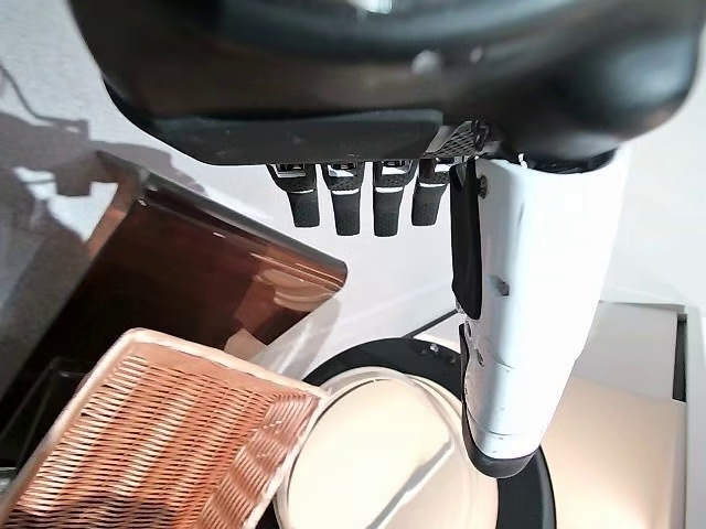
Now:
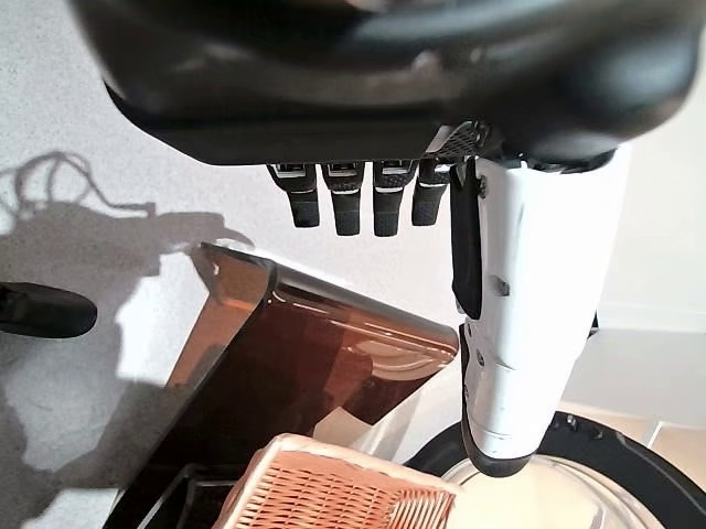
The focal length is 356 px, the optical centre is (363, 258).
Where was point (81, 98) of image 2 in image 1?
out of view
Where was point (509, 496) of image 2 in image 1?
[377, 407]
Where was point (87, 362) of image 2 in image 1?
out of view
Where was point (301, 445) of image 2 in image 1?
[157, 339]
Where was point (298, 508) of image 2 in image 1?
[168, 402]
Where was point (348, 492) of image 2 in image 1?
[222, 392]
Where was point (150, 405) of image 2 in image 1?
[38, 313]
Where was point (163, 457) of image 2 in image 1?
[43, 359]
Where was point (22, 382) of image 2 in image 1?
out of view
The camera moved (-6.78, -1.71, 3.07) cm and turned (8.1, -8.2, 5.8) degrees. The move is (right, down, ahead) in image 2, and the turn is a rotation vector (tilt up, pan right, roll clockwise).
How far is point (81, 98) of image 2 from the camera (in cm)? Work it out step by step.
Match in image 1: out of view, so can't triangulate
Depth by eye ~ 49.8 cm
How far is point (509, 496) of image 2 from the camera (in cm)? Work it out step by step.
Match in image 1: (377, 407)
Lens distortion: small
With the camera's turn undone = (377, 407) rotated by (-8.1, 8.2, -5.8) degrees = (451, 469)
Parallax in x = 451 - 509 = -58 px
Pixels from centre = 451 - 363 = 88 px
Depth = (focal length * move right - pixels from centre * move ahead) / parallax = (356 * (-6.78) - 88 * 3.07) / (-58) = (-2413.68 - 270.16) / (-58) = -2683.84 / (-58) = 46.3 cm
